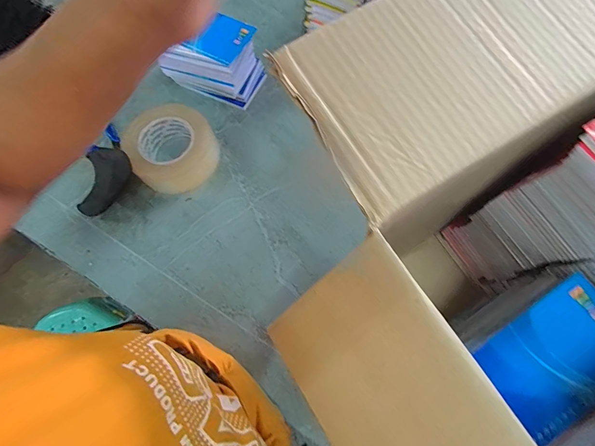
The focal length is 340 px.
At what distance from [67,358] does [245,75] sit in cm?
49.6

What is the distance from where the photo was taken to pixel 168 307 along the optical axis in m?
0.502

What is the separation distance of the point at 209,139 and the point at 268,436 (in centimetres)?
40.1

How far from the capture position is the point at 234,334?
18.71 inches

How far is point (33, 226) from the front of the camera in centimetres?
55.3

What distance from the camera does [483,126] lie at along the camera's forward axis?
0.735 ft

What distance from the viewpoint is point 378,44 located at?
9.46 inches

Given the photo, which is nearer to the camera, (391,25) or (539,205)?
(391,25)

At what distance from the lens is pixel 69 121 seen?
223 millimetres

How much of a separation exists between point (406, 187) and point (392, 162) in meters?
0.019

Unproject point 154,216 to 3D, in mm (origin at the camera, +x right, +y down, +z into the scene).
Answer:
(-220, -11, 550)

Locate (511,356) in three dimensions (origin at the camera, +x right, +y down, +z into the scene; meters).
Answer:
(0.171, 0.107, 0.261)

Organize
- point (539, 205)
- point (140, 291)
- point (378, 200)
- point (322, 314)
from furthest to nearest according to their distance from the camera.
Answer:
point (140, 291), point (539, 205), point (322, 314), point (378, 200)

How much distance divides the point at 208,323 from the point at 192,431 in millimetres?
247

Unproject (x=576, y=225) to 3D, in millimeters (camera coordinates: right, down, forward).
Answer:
(237, 2, 272)

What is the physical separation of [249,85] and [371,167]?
0.442 metres

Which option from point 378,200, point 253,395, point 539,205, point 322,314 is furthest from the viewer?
point 253,395

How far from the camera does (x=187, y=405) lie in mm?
255

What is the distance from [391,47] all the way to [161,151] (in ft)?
1.483

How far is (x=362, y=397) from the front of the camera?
0.226 metres

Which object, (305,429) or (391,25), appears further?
(305,429)

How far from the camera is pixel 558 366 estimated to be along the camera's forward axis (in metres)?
0.250
